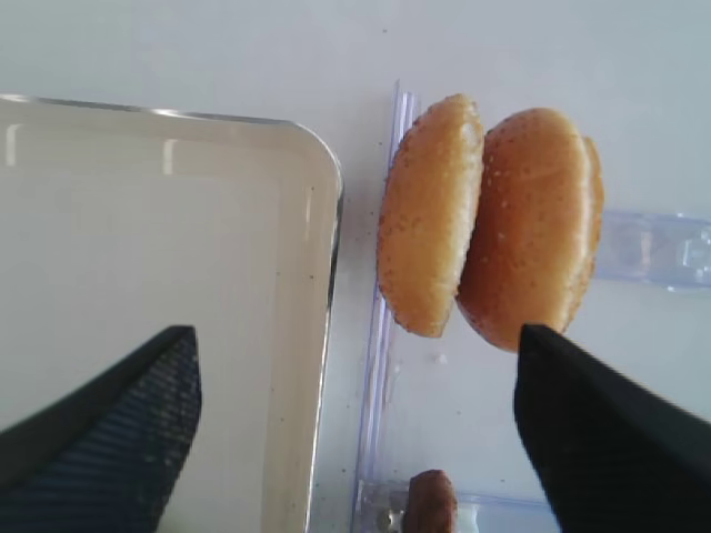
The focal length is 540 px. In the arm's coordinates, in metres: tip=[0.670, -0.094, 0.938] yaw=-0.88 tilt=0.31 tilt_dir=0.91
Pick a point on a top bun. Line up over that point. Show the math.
Top bun: at (428, 213)
Spot straight below the gripper: (374, 276)
Error right in the picture ≈ 0.018 m
Error up in the picture ≈ 0.033 m
Picture right, in the arm's axes = (cos(yaw), sin(yaw)) = (cos(-0.88), sin(-0.88)) = (0.637, -0.771)
Picture up, in the arm's axes = (-sin(yaw), cos(yaw)) = (0.771, 0.637)
Move = error right · picture right + error up · picture up = 0.018 · (0.637, -0.771) + 0.033 · (0.771, 0.637) = (0.037, 0.007) m
New position = tip + move = (0.670, -0.094) + (0.037, 0.007) = (0.707, -0.087) m
Length of the move = √(0.037² + 0.007²) = 0.038 m
Lined up before moving (within 0.02 m)? 0.038 ≥ 0.02, so no
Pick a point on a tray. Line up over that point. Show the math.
Tray: at (151, 219)
Spot straight below the gripper: (374, 276)
Error right in the picture ≈ -0.109 m
Error up in the picture ≈ 0.027 m
Picture right, in the arm's axes = (cos(yaw), sin(yaw)) = (cos(-0.88), sin(-0.88)) = (0.637, -0.771)
Picture up, in the arm's axes = (-sin(yaw), cos(yaw)) = (0.771, 0.637)
Move = error right · picture right + error up · picture up = -0.109 · (0.637, -0.771) + 0.027 · (0.771, 0.637) = (-0.049, 0.101) m
New position = tip + move = (0.670, -0.094) + (-0.049, 0.101) = (0.621, 0.007) m
Length of the move = √((-0.049)² + 0.101²) = 0.112 m
Lined up before moving (within 0.02 m)? 0.112 ≥ 0.02, so no
